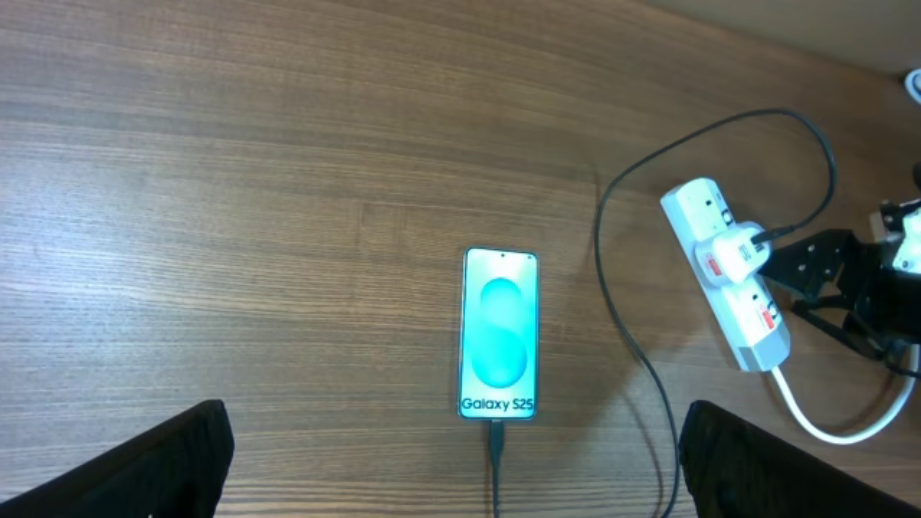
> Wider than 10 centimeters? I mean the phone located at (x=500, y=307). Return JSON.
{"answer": false}
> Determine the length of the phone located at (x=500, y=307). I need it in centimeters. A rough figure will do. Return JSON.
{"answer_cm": 14}
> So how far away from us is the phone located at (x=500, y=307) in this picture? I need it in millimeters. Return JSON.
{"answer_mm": 412}
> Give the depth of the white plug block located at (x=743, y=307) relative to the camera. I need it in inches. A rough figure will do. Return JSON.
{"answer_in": 19}
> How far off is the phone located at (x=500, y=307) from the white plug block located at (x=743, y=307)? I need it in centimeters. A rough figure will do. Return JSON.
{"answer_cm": 26}
